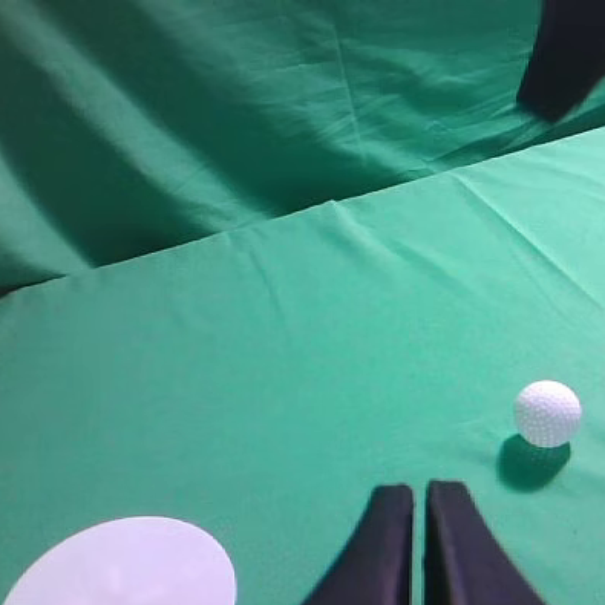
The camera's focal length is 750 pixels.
**Which half of the photo could be discarded by mistake without losing the ball, left or right?**
left

**Which way should I slide the crop box to centre the ball, right or left?**
right

